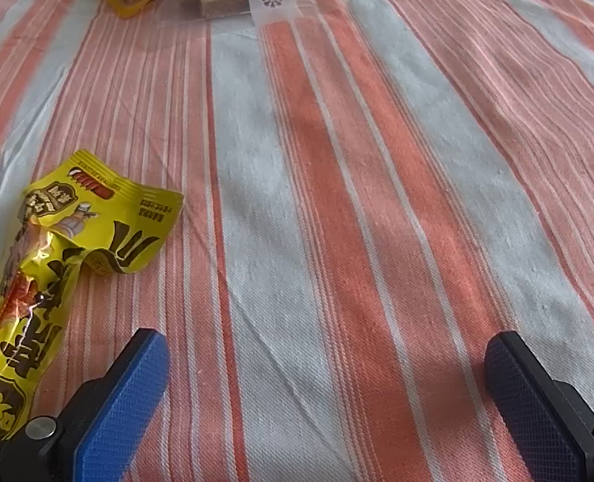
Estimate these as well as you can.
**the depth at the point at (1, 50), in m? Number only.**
0.252

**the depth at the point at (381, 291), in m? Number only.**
0.130

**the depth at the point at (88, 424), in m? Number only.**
0.073

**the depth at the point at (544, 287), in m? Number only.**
0.125

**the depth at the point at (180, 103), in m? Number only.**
0.190

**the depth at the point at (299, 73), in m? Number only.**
0.197

